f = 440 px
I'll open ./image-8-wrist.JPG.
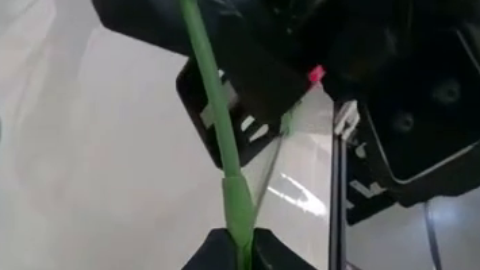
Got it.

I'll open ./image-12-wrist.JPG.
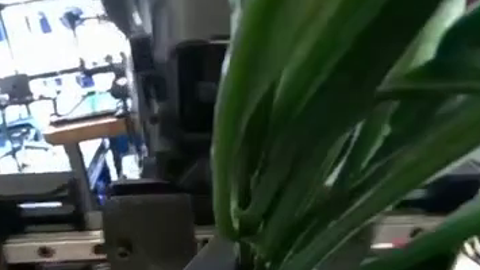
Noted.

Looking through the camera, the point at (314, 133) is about 7.5 cm away.
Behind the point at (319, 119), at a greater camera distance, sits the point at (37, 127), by 355.7 cm.
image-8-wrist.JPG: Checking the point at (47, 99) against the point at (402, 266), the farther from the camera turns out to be the point at (402, 266).
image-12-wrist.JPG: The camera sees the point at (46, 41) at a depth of 355.7 cm.
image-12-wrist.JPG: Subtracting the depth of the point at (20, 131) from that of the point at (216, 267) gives -353.0 cm.
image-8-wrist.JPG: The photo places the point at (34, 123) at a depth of 28.5 cm.
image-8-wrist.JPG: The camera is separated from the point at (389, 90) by 15.6 cm.
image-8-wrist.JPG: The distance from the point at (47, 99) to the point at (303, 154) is 27.2 cm.
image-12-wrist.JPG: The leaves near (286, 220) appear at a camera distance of 8.2 cm.
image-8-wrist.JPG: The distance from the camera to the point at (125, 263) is 26.7 cm.
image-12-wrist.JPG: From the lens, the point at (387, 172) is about 7.3 cm away.
